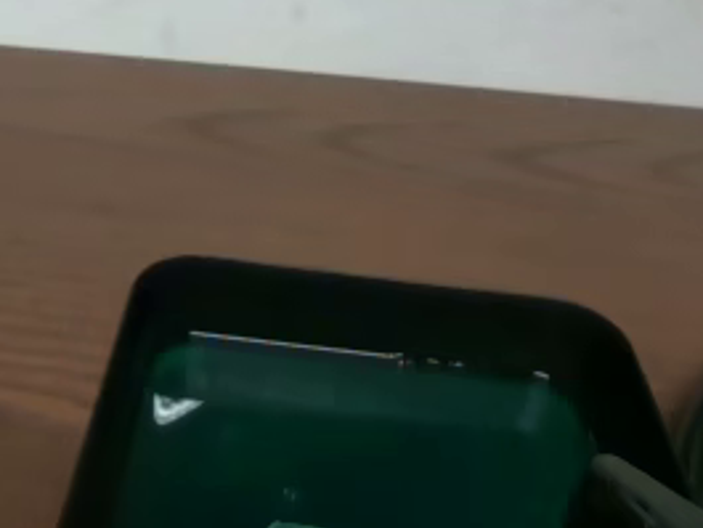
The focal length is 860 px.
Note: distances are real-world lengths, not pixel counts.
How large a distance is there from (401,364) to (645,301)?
141 mm

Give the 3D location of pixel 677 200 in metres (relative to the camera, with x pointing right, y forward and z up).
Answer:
(0.187, 0.530, 0.038)

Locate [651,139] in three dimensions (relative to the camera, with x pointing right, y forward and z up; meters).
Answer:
(0.195, 0.595, 0.084)

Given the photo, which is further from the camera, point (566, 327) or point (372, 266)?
point (372, 266)

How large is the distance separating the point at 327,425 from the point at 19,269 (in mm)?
162

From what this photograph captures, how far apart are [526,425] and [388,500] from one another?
0.072 m

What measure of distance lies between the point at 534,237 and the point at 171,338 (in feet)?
0.697

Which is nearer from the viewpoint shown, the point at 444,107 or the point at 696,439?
the point at 696,439

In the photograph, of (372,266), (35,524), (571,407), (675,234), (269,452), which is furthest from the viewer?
(675,234)

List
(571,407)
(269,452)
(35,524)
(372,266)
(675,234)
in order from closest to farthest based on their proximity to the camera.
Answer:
(35,524) < (269,452) < (571,407) < (372,266) < (675,234)

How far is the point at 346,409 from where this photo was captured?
1.126 feet

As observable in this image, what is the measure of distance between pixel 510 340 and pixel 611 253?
0.441ft

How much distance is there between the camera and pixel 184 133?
511mm

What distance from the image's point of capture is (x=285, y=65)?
0.605m

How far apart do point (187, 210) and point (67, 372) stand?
0.132 metres

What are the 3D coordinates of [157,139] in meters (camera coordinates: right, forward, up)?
(-0.116, 0.500, 0.074)

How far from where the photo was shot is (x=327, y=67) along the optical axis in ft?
1.999

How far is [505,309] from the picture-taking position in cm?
35.6

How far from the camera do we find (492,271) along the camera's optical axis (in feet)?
1.444

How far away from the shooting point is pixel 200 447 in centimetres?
31.5

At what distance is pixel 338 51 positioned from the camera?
0.603 metres

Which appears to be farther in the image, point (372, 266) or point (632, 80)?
point (632, 80)

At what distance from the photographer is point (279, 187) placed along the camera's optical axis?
475 millimetres
